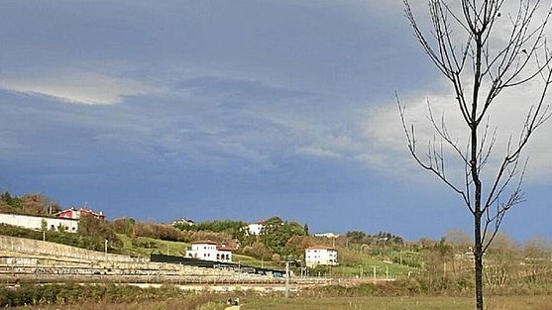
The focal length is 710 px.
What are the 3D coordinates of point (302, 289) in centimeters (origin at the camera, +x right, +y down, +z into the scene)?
(302, 1521, 7931)

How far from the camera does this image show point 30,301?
204 ft

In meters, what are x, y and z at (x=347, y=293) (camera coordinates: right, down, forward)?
(7.72, 15.01, 75.90)

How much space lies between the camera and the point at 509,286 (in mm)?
77169

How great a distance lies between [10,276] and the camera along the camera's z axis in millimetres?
70499

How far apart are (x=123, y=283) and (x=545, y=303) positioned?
4120 cm

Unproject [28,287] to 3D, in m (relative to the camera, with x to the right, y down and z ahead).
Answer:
(-22.46, 12.07, 64.67)

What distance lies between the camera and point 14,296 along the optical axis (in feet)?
202

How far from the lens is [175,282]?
78.5m

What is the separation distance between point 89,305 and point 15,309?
18.6 ft

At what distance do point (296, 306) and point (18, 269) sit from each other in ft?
116

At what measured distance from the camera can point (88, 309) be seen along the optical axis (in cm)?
4835

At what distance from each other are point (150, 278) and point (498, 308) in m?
39.2

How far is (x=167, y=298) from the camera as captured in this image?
6373 centimetres

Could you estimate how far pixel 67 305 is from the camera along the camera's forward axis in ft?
188

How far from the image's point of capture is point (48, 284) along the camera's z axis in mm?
67512
